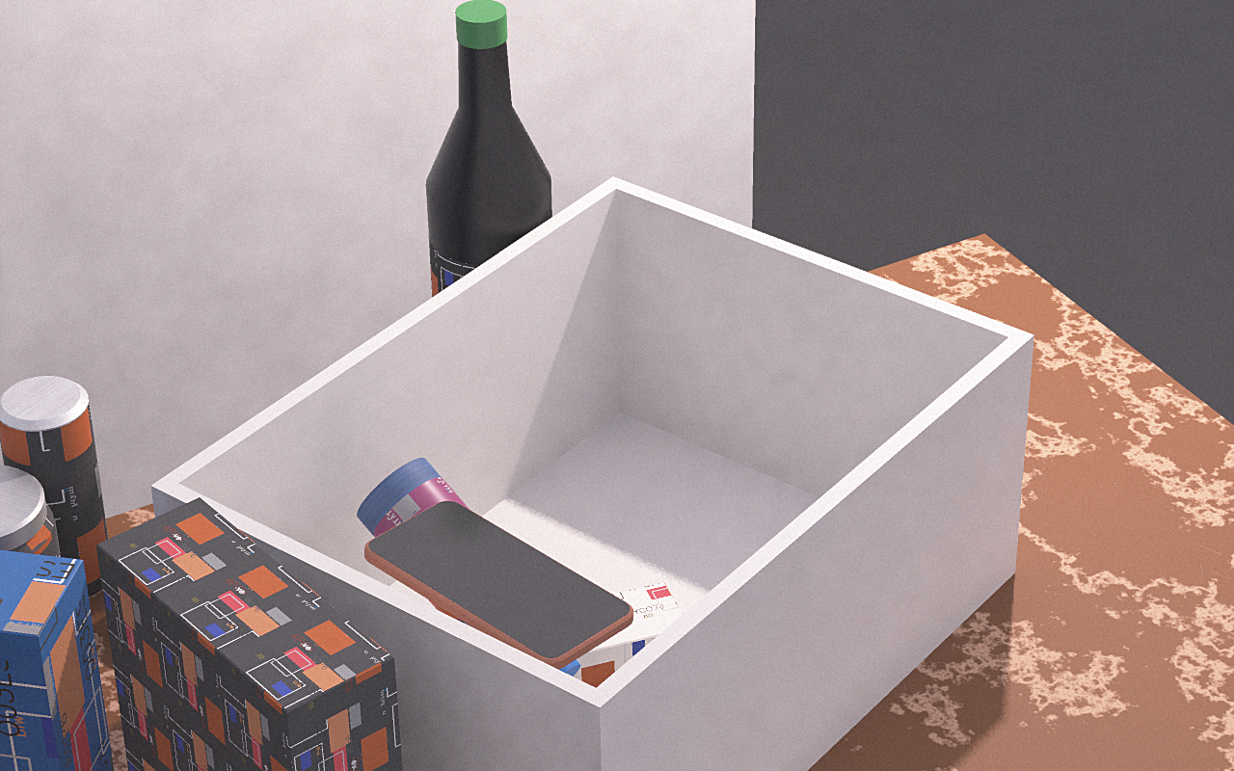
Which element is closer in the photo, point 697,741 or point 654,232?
point 697,741

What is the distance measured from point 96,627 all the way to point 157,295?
478 millimetres

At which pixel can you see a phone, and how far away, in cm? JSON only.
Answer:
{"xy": [499, 584], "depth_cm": 154.1}

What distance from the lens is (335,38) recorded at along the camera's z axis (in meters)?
2.11

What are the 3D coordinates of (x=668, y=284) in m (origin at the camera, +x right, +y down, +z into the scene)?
(0.032, -0.062, 1.802)

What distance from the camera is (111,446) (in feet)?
7.19

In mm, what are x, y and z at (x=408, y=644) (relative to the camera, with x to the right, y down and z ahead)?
(-105, 130, 1464)

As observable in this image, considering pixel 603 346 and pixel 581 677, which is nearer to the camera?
pixel 581 677

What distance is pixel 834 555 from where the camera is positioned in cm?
153.9

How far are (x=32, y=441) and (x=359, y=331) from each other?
2.010 ft

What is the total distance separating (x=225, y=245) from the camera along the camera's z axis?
215.2cm

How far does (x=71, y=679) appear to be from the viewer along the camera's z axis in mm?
1527

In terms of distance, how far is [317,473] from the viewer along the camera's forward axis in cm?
164.2

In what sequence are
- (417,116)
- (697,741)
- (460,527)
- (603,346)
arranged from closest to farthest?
(697,741)
(460,527)
(603,346)
(417,116)

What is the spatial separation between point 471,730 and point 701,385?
42.0cm

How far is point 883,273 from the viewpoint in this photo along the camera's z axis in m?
2.02

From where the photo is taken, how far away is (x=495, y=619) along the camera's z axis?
1.51 m

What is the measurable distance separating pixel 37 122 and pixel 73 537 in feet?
1.40
